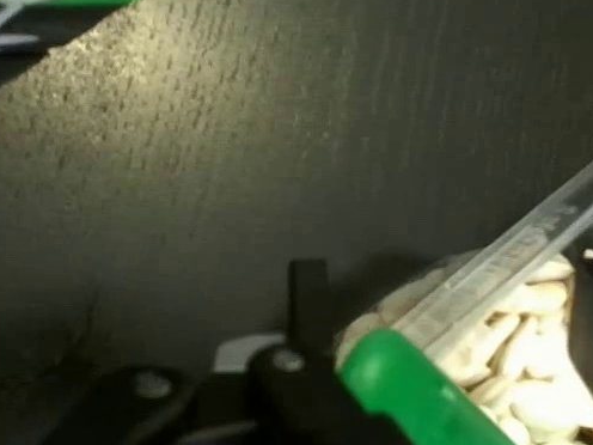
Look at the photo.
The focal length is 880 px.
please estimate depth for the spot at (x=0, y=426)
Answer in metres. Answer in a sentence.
The camera is 0.186m from the spot at (x=0, y=426).

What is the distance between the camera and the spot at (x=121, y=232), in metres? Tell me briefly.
Roughly 0.205m from the viewpoint.

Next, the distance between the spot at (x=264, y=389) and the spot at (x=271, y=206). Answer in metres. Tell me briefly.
Straight line: 0.116m.

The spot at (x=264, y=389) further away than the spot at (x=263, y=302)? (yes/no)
no

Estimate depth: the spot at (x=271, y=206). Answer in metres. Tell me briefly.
Roughly 0.231m from the viewpoint.

